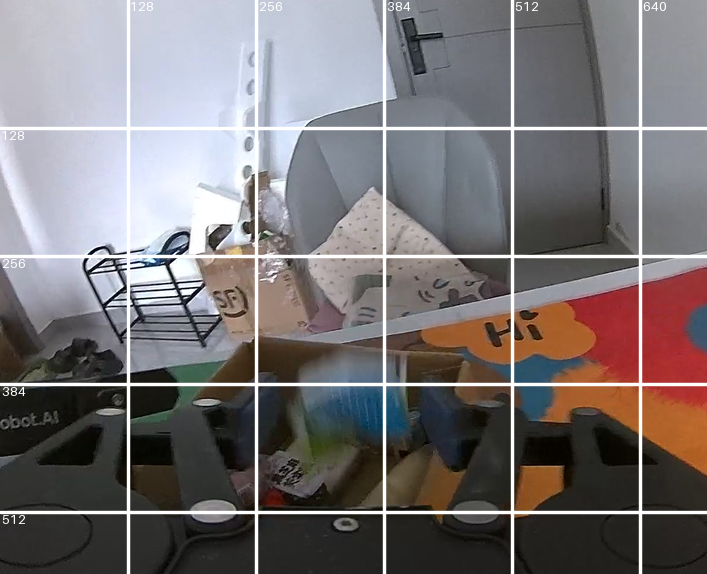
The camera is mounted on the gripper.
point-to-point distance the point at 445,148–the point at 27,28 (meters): 2.18
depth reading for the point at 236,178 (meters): 1.73
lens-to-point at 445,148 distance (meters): 0.93
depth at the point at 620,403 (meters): 0.29
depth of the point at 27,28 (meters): 1.51
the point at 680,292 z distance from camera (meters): 0.37
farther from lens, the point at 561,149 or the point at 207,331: point at 207,331
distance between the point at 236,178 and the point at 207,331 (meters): 0.71
